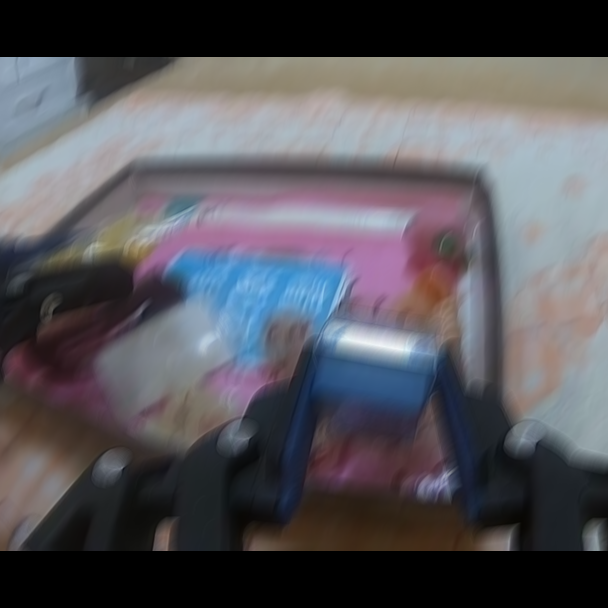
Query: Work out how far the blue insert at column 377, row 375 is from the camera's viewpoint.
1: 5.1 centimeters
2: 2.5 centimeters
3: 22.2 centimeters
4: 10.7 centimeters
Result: 4
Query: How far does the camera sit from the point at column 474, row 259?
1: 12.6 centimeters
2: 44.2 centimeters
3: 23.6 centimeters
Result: 3
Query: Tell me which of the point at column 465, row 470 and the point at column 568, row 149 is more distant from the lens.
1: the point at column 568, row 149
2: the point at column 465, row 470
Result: 1
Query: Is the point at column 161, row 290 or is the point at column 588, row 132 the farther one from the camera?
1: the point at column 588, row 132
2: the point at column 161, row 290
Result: 1
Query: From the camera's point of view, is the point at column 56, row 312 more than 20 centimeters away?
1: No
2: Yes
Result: 1
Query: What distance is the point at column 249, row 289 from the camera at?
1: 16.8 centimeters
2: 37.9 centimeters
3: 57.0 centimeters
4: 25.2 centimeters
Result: 4
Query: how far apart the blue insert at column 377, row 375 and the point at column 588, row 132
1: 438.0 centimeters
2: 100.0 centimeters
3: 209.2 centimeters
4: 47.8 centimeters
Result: 4
